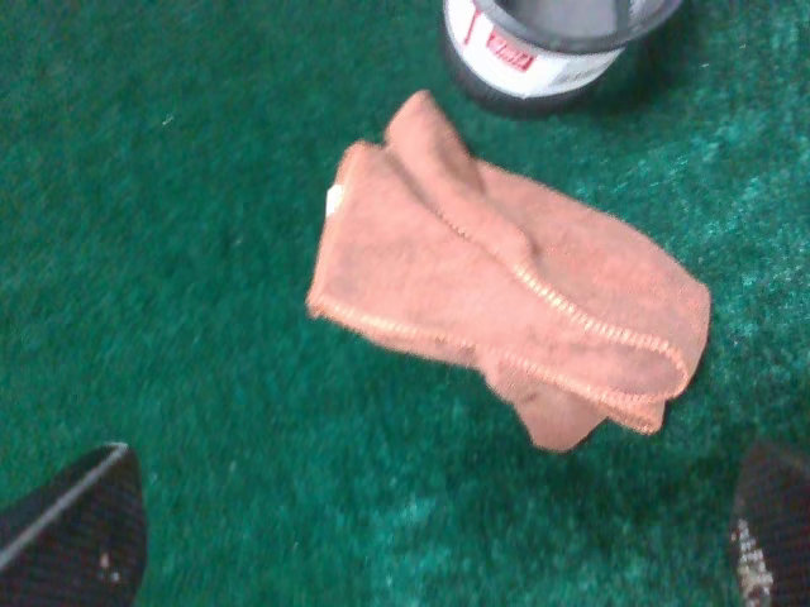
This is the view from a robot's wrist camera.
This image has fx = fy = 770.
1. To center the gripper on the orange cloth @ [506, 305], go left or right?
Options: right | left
right
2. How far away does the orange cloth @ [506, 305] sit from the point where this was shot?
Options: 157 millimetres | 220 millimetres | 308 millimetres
308 millimetres
